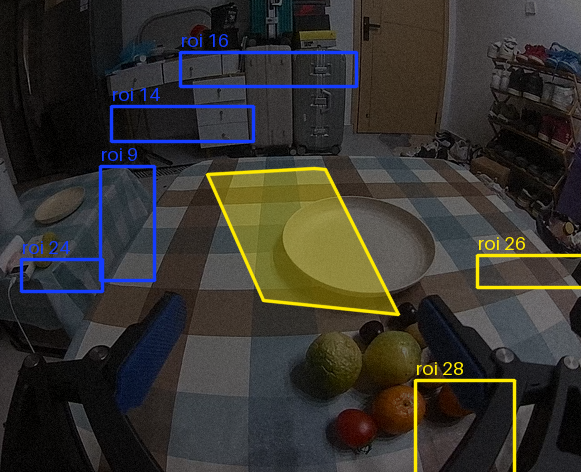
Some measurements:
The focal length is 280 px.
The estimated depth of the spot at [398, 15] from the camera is 2.04m.
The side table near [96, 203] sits 0.71m from the camera.
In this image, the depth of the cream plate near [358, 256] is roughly 0.38m.
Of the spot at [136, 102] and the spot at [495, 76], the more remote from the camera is the spot at [136, 102].
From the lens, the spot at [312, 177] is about 0.63m away.
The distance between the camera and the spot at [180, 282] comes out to 0.36m.
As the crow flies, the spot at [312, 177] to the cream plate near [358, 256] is 0.30m.
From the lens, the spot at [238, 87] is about 1.70m away.
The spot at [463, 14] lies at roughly 1.83m from the camera.
